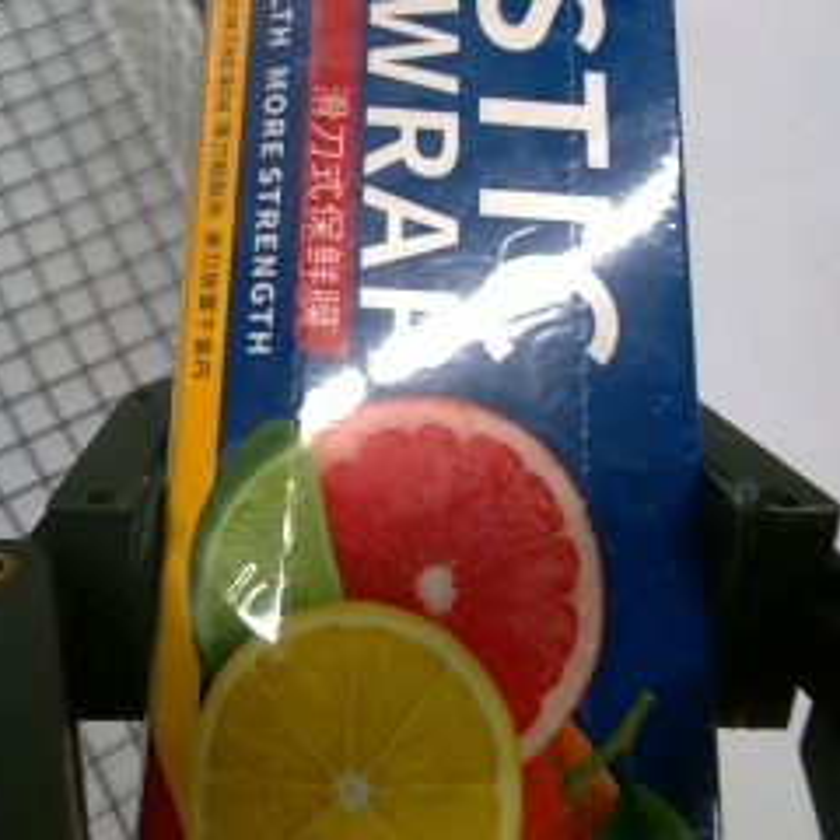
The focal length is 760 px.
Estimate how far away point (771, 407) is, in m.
0.27
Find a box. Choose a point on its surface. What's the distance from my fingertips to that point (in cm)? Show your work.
Where the fingertips would meet: pixel (393, 434), depth ≈ 11.2 cm
Box: pixel (435, 656), depth ≈ 7.2 cm
Ahead = object depth - fingertip depth = 7.2 - 11.2 = -4.0 cm
Right of the fingertips ≈ 0.1 cm
Down from the fingertips ≈ 2.0 cm
Total distance = √(ahead² + right² + down²) = √((-4.0)² + 0.1² + 2.0²) = 4.5 cm
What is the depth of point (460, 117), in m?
0.09
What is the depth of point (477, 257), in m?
0.08
